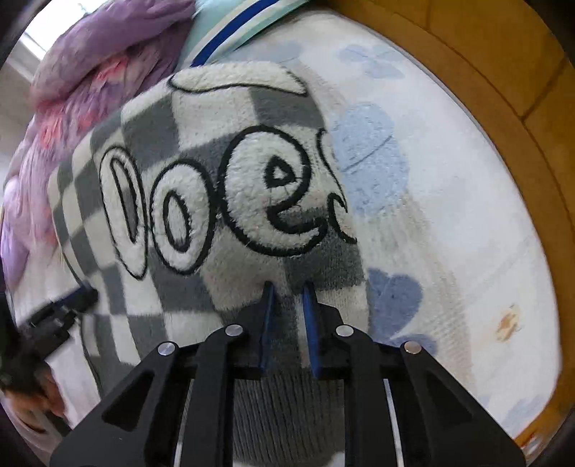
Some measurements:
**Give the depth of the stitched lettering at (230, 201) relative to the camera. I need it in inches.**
4.9 inches.

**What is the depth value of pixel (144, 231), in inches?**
5.3 inches.

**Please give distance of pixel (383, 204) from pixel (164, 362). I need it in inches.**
6.8 inches.

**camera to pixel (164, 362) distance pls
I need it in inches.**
2.3 inches.

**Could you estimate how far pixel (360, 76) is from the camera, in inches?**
7.6 inches.

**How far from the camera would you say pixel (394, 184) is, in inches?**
6.5 inches.

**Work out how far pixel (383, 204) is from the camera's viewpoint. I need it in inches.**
6.5 inches.

